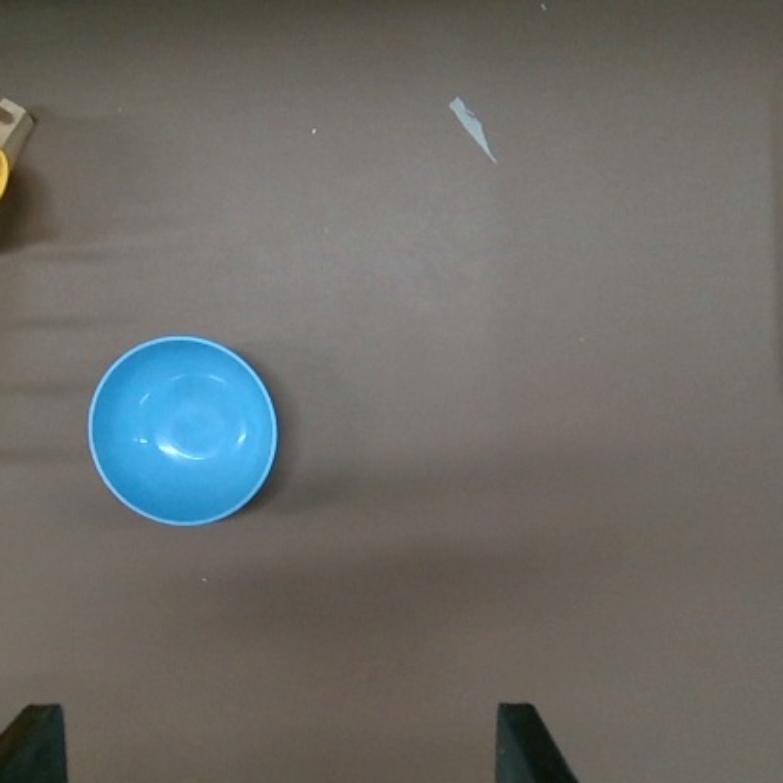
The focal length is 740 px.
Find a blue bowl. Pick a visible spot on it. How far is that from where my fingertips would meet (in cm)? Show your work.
Where the fingertips would meet: at (283, 720), depth ~ 16.4 cm
Blue bowl: at (184, 428), depth ~ 55.3 cm
Forward = object depth - fingertip depth = 55.3 - 16.4 = 38.9 cm
Right of the fingertips ~ -9.9 cm
Down from the fingertips ~ -7.3 cm
Total distance = sqrt(forward**2 + right**2 + down**2) = sqrt(38.9**2 + (-9.9)**2 + (-7.3)**2) = 40.8 cm
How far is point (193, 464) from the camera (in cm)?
55.5
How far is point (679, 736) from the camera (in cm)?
58.0
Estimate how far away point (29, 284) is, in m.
0.56
